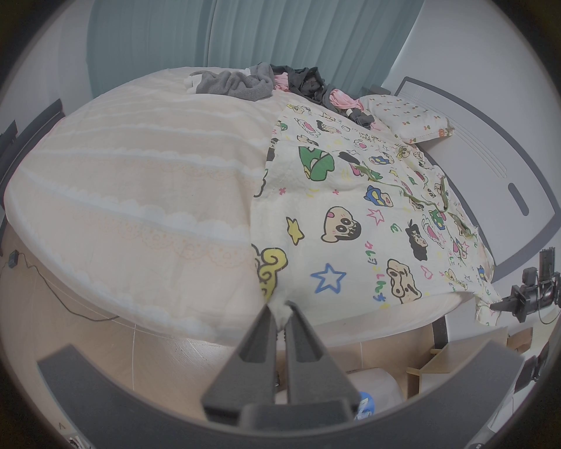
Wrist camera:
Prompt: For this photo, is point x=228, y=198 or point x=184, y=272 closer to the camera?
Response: Point x=184, y=272, I think.

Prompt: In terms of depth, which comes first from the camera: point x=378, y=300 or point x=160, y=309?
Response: Point x=160, y=309 is closest.

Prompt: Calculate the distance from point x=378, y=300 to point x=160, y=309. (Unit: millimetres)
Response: Somewhere around 158 millimeters.

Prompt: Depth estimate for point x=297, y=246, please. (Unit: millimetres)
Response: Somewhere near 109 millimeters.

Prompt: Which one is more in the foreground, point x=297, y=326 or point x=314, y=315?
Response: Point x=297, y=326 is the nearer one.

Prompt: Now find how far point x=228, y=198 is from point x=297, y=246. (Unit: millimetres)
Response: They're about 73 millimeters apart.

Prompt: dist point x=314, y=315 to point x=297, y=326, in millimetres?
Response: Around 26 millimeters.

